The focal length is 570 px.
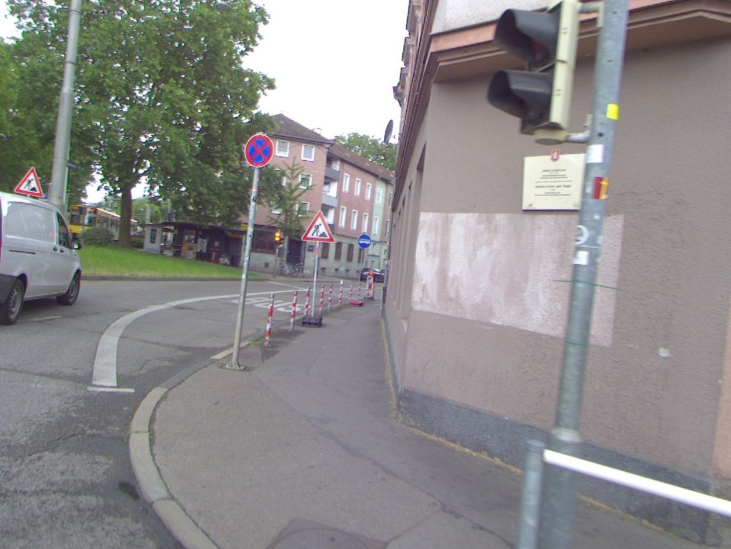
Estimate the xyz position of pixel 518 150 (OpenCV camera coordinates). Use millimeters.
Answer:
(1242, -969, 4709)

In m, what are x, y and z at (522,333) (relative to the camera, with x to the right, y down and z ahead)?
(1.25, 0.45, 4.60)

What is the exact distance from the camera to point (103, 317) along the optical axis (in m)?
10.5

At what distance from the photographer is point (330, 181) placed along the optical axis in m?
61.3

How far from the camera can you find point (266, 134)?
739cm

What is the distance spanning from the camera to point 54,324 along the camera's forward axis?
9060mm

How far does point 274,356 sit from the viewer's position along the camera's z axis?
8788 mm

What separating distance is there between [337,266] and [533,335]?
59191 millimetres

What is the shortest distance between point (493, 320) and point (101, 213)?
5556 centimetres

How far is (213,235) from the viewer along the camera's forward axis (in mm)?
46877

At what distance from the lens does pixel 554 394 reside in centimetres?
438

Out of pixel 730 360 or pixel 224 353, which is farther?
pixel 224 353

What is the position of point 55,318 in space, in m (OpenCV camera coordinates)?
(-5.26, 0.72, 9.52)

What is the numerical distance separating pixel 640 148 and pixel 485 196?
1.23 metres

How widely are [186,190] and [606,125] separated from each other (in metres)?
31.3

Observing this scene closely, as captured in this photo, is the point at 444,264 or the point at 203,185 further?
the point at 203,185

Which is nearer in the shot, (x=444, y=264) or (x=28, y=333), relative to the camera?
(x=444, y=264)

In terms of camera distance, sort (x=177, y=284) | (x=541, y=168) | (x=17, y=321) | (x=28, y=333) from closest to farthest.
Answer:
(x=541, y=168), (x=28, y=333), (x=17, y=321), (x=177, y=284)

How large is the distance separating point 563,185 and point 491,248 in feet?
2.49

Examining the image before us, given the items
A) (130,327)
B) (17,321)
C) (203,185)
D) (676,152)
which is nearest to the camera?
(676,152)

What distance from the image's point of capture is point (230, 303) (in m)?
17.4

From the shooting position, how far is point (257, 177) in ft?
124

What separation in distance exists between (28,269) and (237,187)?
31041 millimetres
